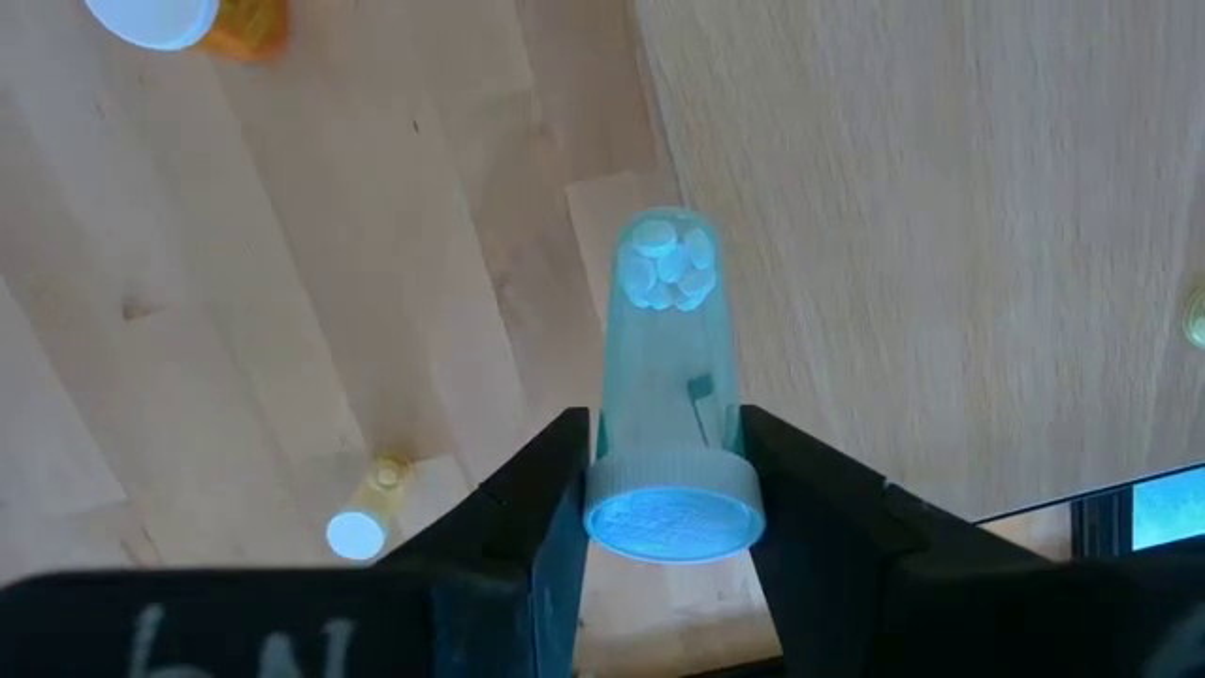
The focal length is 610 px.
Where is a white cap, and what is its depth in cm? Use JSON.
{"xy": [674, 515], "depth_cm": 8.6}
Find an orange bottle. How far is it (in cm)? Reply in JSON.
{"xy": [236, 29], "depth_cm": 25.2}
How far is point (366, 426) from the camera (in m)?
0.333
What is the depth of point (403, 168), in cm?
29.3
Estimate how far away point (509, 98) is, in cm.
28.4
